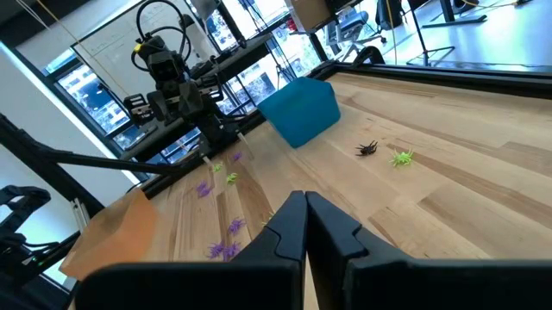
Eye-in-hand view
For someone opposite the camera, to bring the purple spider located at 238,223 closer to the small black spider located at 366,151, should I say move it to your right or left?
A) left B) right
A) left
Between the small black spider located at 366,151 and the purple spider located at 238,223, which would max() with key set to pixel x return, the purple spider located at 238,223 or the small black spider located at 366,151?
A) the small black spider B) the purple spider
A) the small black spider
From the camera's view, which side of the gripper is the tiny yellow-green plastic spider located at 401,159 not on, left or right?
A) left B) right
A) left
Turn the image a quarter turn counterclockwise. Which of the purple spider located at 238,223 or the tiny yellow-green plastic spider located at 401,159 would then be further left?
A) the purple spider B) the tiny yellow-green plastic spider
B) the tiny yellow-green plastic spider
